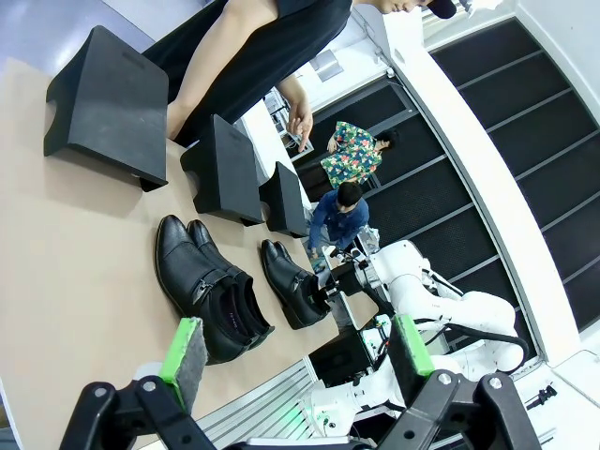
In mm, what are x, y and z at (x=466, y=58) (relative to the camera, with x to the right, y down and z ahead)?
(2740, -2820, 4625)

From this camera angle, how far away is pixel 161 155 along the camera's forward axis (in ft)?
1.83

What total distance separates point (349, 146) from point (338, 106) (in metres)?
2.57

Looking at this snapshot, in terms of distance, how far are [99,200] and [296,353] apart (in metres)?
0.62

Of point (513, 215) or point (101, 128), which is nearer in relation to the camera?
point (101, 128)

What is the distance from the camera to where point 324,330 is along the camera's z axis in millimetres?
1138

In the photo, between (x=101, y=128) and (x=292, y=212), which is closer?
(x=101, y=128)

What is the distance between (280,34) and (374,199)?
181.52 inches

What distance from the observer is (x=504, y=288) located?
14.239ft

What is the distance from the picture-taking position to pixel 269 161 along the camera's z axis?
5.179ft

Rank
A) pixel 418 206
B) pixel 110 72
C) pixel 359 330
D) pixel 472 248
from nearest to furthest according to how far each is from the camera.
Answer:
1. pixel 110 72
2. pixel 359 330
3. pixel 472 248
4. pixel 418 206

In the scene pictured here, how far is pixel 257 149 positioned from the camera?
4.921ft

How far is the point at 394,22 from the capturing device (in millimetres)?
3916

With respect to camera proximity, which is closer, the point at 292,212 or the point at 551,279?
the point at 292,212

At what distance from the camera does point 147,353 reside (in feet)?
1.38

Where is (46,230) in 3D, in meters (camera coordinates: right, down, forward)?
(-0.323, 0.000, 0.349)

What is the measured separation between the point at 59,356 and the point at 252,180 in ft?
2.25

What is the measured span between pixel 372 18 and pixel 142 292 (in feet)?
16.04

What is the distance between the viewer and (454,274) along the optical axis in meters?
4.68

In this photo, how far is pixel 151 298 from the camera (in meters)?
0.48

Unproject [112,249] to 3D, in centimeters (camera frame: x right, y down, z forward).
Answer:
(-27.8, 2.9, 45.1)

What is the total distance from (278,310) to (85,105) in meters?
0.68

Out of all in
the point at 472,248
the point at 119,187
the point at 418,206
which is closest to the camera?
the point at 119,187
